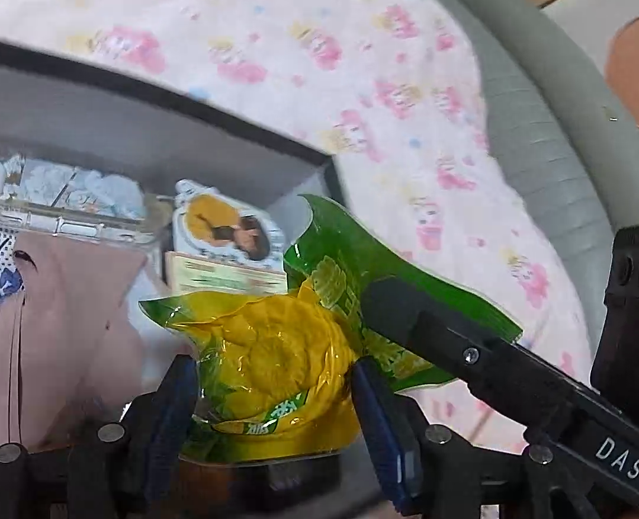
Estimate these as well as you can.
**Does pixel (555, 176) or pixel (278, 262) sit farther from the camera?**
Pixel (555, 176).

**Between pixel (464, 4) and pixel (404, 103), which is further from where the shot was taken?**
Pixel (464, 4).

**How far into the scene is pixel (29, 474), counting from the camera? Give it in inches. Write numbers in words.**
Two inches.

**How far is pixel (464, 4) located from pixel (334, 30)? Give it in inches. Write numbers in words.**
Twenty-eight inches.

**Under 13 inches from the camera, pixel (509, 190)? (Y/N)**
N.

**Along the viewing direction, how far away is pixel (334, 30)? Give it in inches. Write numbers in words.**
Twenty-one inches.

